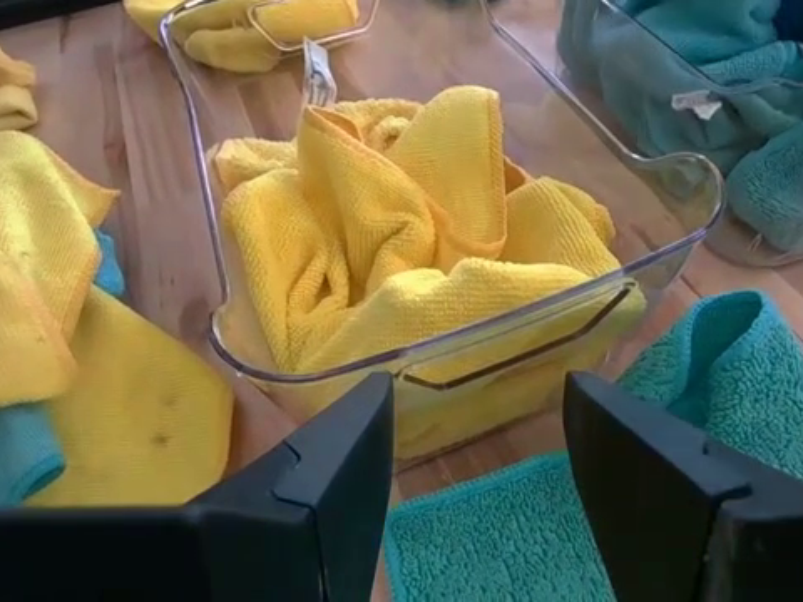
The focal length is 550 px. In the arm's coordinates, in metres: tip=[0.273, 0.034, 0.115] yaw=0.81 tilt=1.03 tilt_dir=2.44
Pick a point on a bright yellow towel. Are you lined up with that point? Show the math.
Bright yellow towel: at (400, 236)
Spot straight below the gripper: (496, 562)
Offset right in the image ≈ -0.032 m
Offset up in the image ≈ 0.117 m
Image right, in the arm's axes = (cos(yaw), sin(yaw)) = (cos(0.81), sin(0.81)) = (0.689, 0.724)
Image up, in the arm's axes = (-sin(yaw), cos(yaw)) = (-0.724, 0.689)
Move = offset right × image right + offset up × image up = -0.032 × (0.689, 0.724) + 0.117 × (-0.724, 0.689) = (-0.107, 0.057) m
New position = tip + move = (0.273, 0.034) + (-0.107, 0.057) = (0.166, 0.091) m
Length of the move = √((-0.107)² + 0.057²) = 0.121 m
Lined up (within 0.02 m)? 0.121 ≥ 0.02, so no
